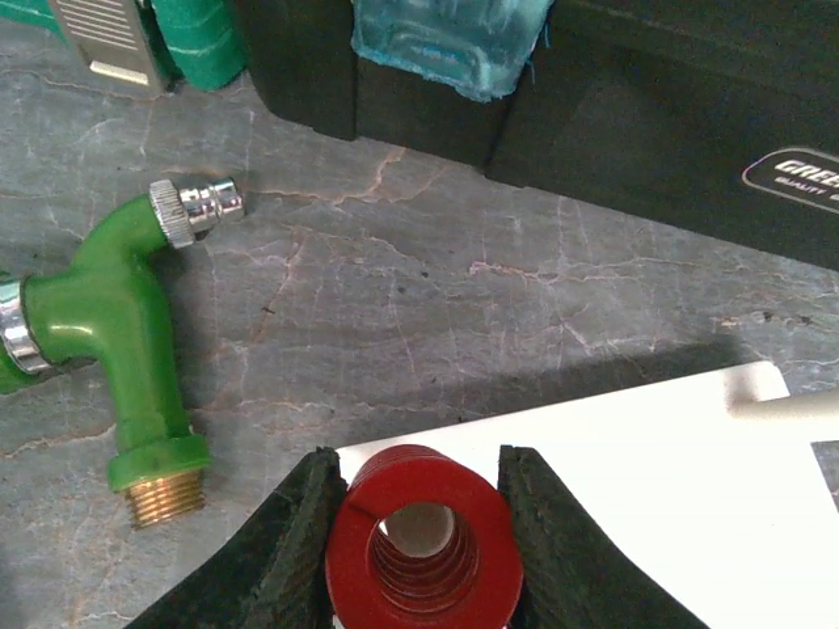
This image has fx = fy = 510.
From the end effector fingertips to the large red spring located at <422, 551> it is 0.6 inches.
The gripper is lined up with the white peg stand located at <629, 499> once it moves 2.5 inches to the right and 1.9 inches down.
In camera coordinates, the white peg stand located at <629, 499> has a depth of 6.3 inches.
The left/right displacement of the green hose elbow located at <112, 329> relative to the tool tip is 3.8 inches to the left.
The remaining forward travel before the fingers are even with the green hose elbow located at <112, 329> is 2.5 inches.
